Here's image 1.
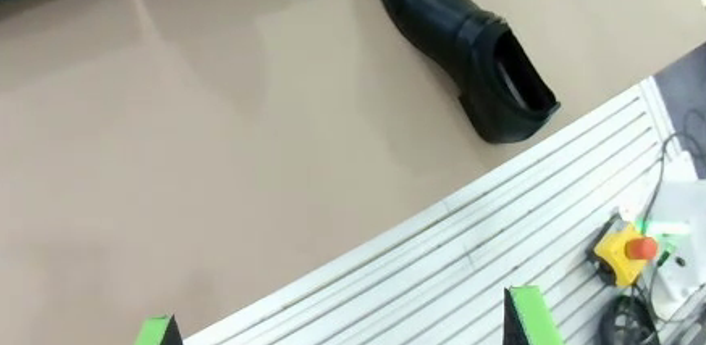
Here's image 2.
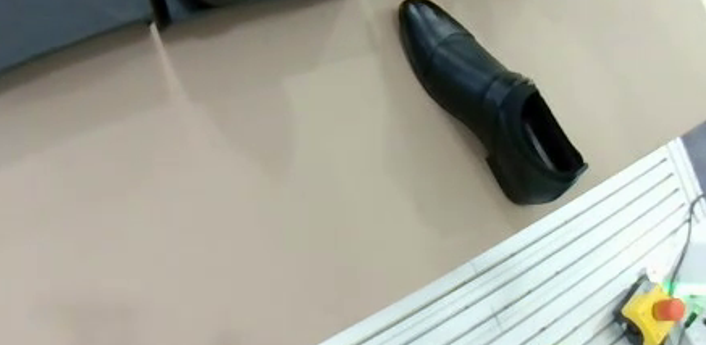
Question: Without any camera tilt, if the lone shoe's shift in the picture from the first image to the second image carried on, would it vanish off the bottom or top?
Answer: Bottom

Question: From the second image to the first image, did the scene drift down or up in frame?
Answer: Up

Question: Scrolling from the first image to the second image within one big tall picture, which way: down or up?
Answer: Up

